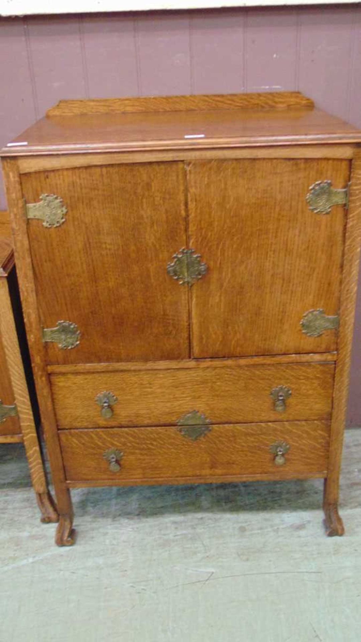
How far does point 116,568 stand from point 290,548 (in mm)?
539

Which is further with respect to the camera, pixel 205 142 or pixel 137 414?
pixel 137 414

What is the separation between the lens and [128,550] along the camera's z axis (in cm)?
185

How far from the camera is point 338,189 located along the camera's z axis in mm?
1436

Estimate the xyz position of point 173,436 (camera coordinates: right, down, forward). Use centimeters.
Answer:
(-2, 35, 176)

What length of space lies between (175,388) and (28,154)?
2.44 ft

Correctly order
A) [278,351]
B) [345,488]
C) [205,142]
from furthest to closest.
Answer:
[345,488]
[278,351]
[205,142]

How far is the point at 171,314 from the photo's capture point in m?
1.57

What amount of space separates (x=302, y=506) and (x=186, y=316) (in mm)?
858

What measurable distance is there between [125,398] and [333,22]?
4.42ft

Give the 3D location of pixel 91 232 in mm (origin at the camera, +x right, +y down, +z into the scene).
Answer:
(-223, -221, 1478)

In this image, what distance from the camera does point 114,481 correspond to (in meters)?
1.83

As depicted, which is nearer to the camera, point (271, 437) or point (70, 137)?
point (70, 137)

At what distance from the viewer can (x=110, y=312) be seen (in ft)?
5.17

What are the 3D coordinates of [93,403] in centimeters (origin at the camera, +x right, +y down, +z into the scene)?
(-25, 24, 171)

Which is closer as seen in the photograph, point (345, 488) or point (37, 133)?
point (37, 133)

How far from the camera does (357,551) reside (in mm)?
1806

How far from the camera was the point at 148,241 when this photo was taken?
148 centimetres

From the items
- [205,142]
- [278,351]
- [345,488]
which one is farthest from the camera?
[345,488]

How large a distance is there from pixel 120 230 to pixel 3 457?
1232mm

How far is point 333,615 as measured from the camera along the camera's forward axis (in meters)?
1.61

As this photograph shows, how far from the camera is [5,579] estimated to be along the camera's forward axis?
1.76 meters

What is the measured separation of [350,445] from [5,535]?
51.1 inches
